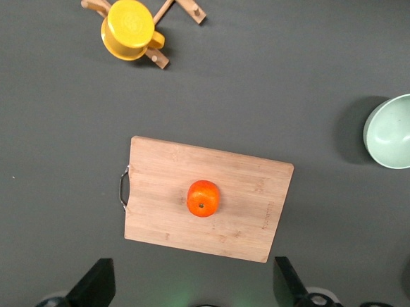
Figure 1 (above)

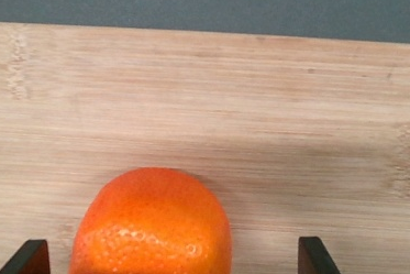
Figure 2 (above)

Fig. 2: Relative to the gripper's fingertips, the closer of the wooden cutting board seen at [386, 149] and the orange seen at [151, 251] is the orange.
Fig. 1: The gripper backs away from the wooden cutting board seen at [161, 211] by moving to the right.
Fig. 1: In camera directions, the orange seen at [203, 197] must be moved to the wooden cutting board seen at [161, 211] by 95 mm left, 37 mm down and 82 mm forward.
